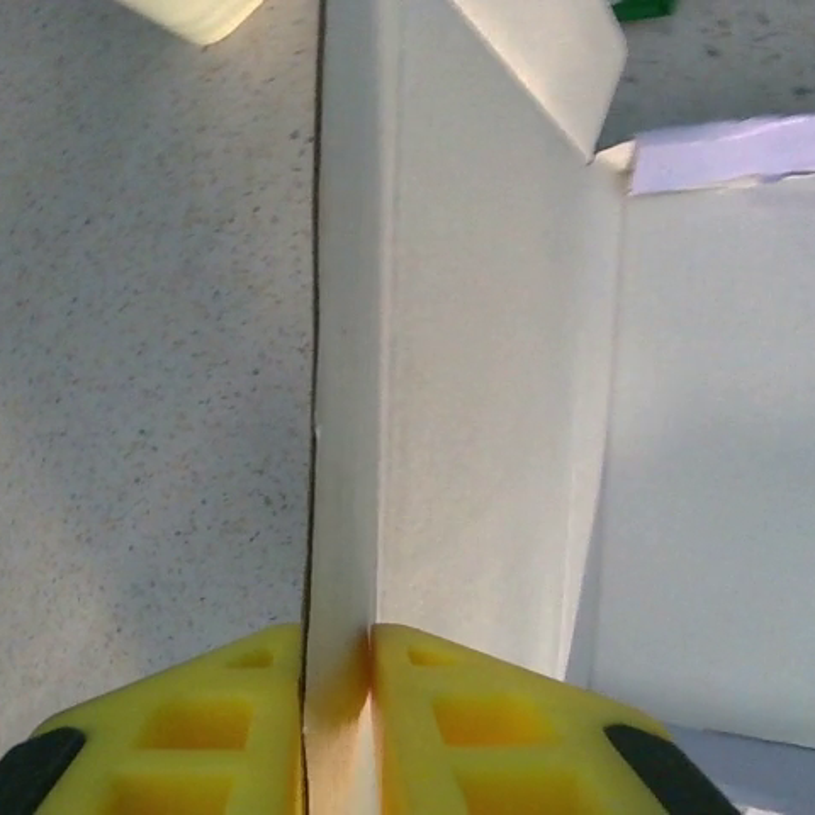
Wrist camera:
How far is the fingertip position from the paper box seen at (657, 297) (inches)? Looks like 7.3 inches.
